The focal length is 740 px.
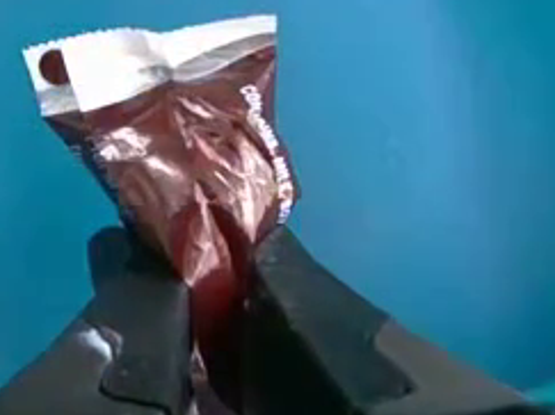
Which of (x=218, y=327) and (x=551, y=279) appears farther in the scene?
(x=551, y=279)

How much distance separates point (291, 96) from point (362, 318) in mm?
83

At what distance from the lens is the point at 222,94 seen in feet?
0.309

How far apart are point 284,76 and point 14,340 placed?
7.5 centimetres

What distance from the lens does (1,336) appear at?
0.139 m

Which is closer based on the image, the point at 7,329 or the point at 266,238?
the point at 266,238

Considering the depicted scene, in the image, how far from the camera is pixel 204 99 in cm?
9.3

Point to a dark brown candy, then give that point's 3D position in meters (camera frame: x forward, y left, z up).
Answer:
(190,153), at (0.090, 0.011, 0.007)

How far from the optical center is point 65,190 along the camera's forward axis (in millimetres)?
141

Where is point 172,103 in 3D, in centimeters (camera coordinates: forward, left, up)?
(9.1, 1.3, 1.3)

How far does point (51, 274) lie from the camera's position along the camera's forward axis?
0.141 m

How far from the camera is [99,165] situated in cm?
8.7

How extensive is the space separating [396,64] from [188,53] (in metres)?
0.078

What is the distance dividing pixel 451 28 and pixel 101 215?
0.278 feet

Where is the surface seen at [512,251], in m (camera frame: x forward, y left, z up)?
(0.174, -0.050, -0.009)

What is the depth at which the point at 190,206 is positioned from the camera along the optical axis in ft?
0.292

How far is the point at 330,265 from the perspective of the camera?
160 millimetres

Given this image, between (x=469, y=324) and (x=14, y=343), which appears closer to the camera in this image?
(x=14, y=343)
